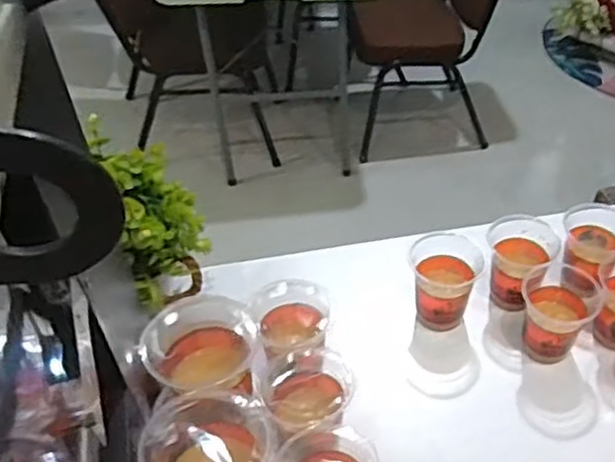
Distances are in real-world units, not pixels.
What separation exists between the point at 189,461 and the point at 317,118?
7.461 feet

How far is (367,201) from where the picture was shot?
7.944ft

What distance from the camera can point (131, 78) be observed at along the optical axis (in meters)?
2.80

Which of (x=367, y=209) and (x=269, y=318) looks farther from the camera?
(x=367, y=209)

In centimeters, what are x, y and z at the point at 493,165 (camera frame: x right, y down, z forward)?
(67.7, -23.5, 234.7)

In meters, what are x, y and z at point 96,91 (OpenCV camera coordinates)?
(-0.749, -0.509, 2.782)

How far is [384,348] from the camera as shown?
2.603 feet

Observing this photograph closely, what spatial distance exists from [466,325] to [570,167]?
1.68m

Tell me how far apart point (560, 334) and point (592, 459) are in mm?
140

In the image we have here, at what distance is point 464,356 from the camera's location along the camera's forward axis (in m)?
0.78

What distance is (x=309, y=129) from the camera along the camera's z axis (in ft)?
8.86

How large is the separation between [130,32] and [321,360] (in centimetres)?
181.1

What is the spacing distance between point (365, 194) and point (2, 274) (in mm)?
2208

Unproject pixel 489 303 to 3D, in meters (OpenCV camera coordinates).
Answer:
(0.237, 0.094, 0.832)

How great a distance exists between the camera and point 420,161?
7.692 ft

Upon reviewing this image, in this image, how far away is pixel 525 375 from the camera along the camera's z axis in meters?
0.75

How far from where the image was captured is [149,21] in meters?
2.26

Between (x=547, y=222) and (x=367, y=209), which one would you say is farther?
(x=367, y=209)

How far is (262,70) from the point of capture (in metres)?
2.60

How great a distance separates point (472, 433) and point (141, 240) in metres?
0.40
